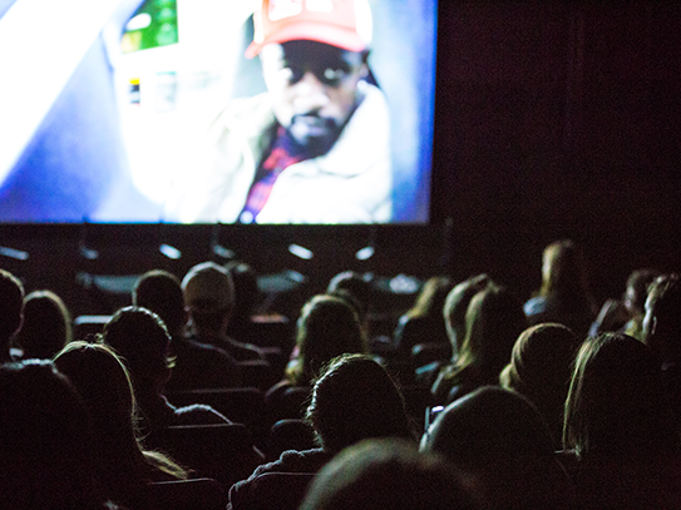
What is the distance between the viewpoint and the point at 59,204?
20.1ft

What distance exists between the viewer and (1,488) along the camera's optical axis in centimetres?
107

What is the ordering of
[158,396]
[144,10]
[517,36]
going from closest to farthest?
[158,396], [144,10], [517,36]

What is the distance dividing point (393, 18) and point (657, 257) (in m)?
3.68

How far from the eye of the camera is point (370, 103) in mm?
6522

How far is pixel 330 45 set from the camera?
6.34 meters

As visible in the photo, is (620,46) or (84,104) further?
(620,46)

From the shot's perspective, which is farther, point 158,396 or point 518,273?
point 518,273

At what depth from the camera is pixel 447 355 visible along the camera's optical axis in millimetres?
3608

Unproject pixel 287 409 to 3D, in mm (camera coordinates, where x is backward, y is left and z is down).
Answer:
(-2618, 195, 570)

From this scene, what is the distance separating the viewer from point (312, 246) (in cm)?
708

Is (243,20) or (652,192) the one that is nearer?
(243,20)

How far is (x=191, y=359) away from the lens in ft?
9.44

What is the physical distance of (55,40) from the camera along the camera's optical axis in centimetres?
590

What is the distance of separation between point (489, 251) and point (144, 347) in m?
5.56

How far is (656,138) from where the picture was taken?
7.37 m

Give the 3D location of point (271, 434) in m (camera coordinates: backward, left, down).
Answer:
(-2.24, 0.22, 0.57)

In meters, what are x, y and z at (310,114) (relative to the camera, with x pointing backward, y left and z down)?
(-6.38, 0.27, -1.26)

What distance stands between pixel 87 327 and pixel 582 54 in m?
5.75

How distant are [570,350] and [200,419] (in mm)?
1166

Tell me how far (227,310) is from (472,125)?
4.54 metres

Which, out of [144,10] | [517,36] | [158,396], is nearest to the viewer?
[158,396]

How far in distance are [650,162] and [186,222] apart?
15.6 feet
